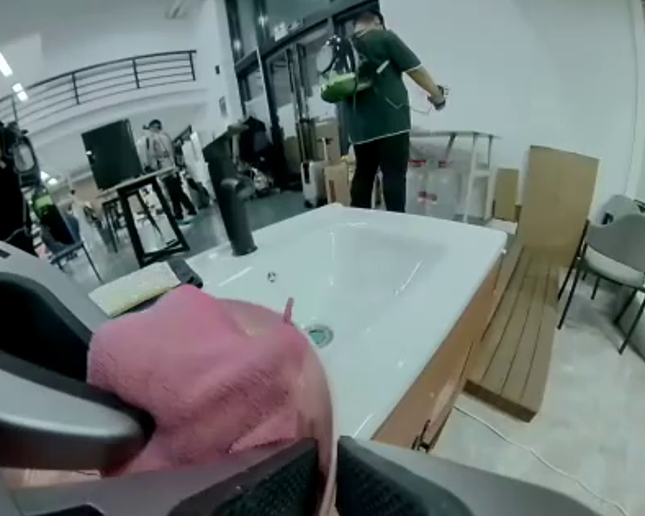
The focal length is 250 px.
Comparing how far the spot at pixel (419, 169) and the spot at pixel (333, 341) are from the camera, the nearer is the spot at pixel (333, 341).
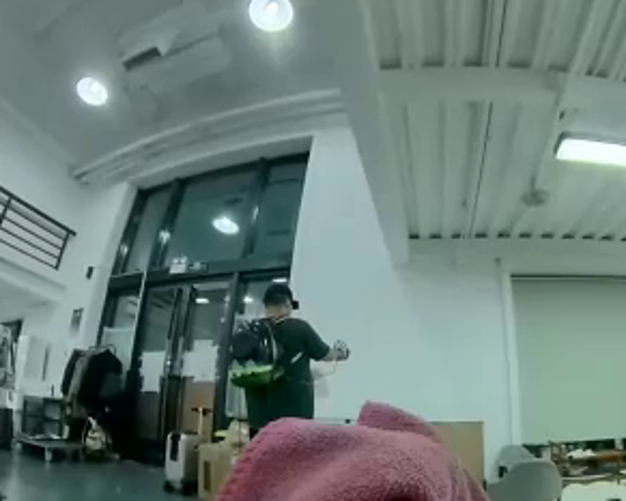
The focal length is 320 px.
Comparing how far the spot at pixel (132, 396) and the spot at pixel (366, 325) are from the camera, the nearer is the spot at pixel (366, 325).
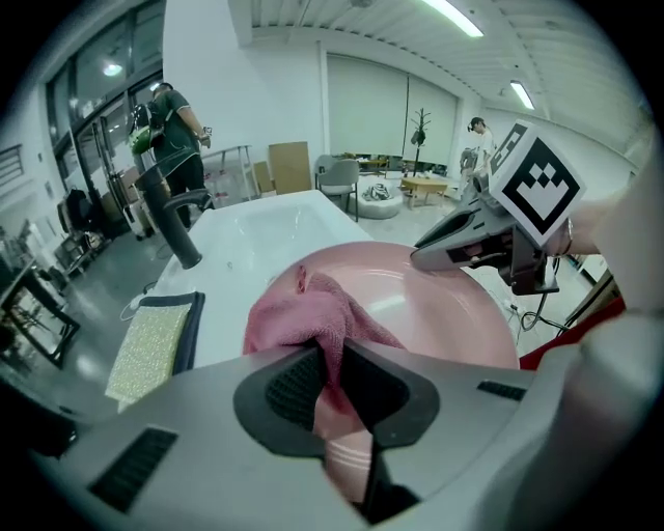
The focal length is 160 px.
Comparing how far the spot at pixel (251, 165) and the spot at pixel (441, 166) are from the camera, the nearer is the spot at pixel (251, 165).
